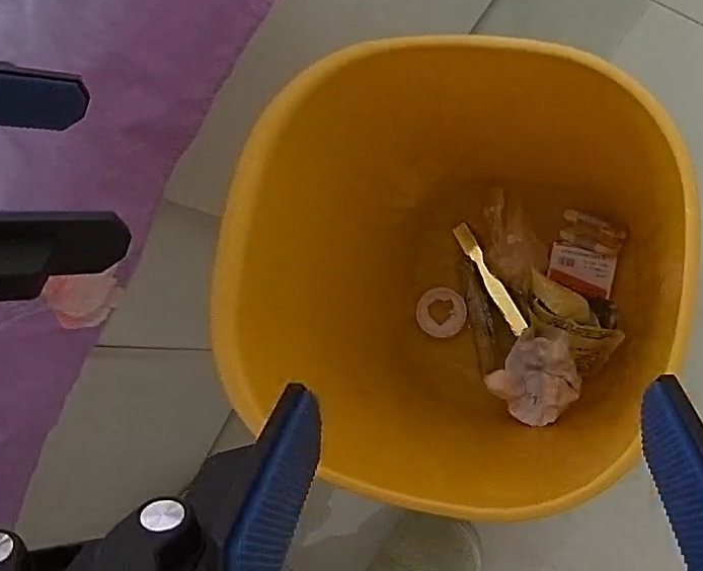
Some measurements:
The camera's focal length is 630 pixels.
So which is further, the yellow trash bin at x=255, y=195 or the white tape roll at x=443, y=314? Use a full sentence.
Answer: Looking at the yellow trash bin at x=255, y=195 and the white tape roll at x=443, y=314, the one further back is the white tape roll.
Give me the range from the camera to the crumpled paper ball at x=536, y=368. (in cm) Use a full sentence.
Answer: The camera sees the crumpled paper ball at x=536, y=368 at a depth of 42 cm.
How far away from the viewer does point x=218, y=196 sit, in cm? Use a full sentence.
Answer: Looking through the camera, point x=218, y=196 is about 51 cm away.
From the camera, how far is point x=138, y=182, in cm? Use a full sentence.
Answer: Point x=138, y=182 appears at a camera distance of 35 cm.
